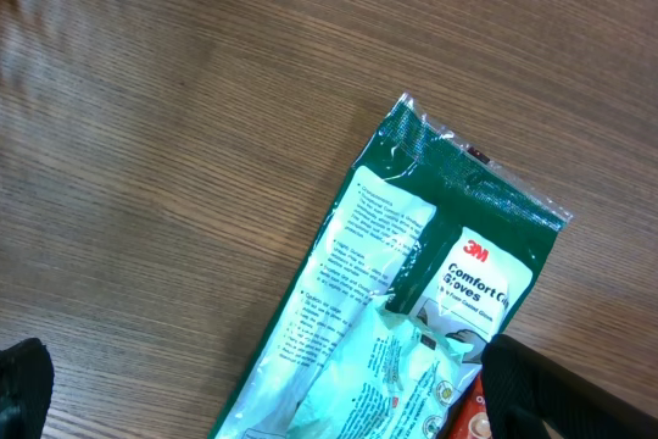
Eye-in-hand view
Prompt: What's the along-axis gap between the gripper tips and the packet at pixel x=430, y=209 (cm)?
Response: 13.7 centimetres more.

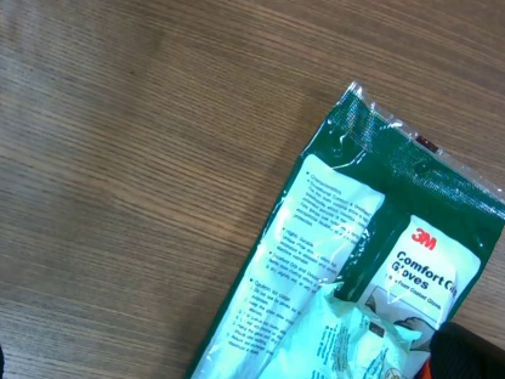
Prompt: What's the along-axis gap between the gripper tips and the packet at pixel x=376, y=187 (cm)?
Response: 14.0 centimetres more.

